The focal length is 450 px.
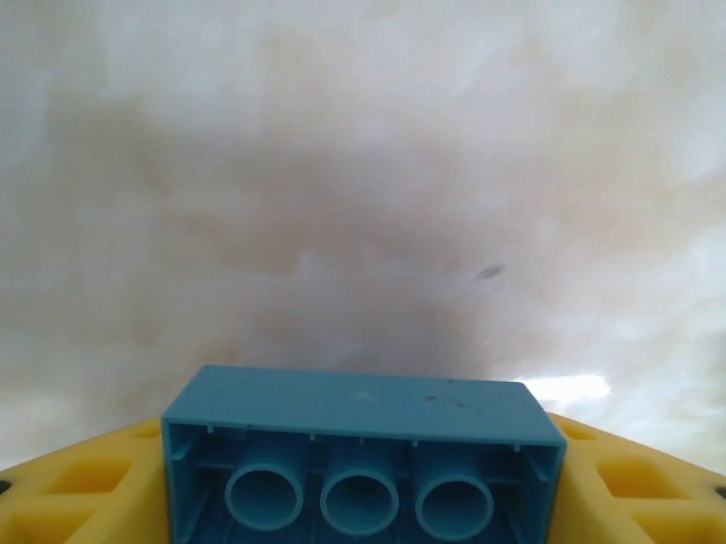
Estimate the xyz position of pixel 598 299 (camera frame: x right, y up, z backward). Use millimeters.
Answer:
(62, -6, -113)

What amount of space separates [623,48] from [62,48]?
0.13m

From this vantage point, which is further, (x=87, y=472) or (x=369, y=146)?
(x=369, y=146)

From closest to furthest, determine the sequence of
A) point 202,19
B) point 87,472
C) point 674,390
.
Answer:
point 87,472, point 202,19, point 674,390

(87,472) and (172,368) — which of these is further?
(172,368)

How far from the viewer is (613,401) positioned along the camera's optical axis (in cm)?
11.8

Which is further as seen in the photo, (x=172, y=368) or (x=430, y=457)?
(x=172, y=368)

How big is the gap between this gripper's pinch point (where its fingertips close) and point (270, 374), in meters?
0.03

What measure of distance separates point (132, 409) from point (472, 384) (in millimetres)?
83

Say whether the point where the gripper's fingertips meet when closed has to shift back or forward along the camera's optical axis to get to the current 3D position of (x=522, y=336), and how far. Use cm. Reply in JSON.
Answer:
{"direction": "forward", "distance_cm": 2.0}

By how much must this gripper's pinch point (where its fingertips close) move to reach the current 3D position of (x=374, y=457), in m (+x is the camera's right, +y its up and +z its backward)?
(0.002, 0.005, 0.022)

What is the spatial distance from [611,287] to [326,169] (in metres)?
0.08

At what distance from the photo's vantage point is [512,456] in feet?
0.24

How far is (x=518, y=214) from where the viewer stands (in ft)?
0.35

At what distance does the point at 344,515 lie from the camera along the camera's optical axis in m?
0.07

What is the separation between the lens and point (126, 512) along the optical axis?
2.25 inches

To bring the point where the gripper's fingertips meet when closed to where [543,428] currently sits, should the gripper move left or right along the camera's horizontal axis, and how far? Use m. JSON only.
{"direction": "right", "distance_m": 0.030}

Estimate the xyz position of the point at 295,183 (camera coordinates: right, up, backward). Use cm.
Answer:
(-1.4, 2.1, -10.3)

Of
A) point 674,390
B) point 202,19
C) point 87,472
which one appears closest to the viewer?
point 87,472

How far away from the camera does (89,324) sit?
105 mm

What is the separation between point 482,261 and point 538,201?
0.02 meters

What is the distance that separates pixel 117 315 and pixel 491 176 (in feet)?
0.31

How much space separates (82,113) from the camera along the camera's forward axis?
0.10 m

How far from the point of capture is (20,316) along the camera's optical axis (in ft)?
0.34

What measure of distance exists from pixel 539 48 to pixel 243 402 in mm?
99

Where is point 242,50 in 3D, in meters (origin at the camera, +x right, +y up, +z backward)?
(-0.025, 0.050, -0.097)

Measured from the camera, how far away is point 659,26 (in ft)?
0.34
